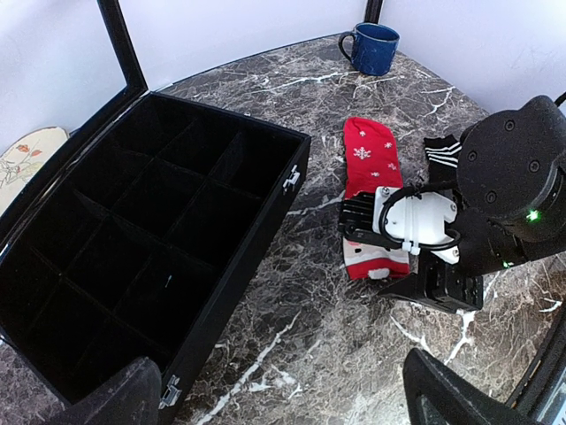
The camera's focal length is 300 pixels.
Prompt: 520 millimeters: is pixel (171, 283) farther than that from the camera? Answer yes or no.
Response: no

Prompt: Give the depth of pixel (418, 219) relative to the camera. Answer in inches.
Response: 7.9 inches

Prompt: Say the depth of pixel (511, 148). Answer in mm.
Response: 112 millimeters

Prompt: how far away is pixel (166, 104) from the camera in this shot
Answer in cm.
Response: 37.9 centimeters

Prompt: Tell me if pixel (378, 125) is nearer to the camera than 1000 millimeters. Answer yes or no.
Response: yes

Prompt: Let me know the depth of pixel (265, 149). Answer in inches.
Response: 14.2 inches

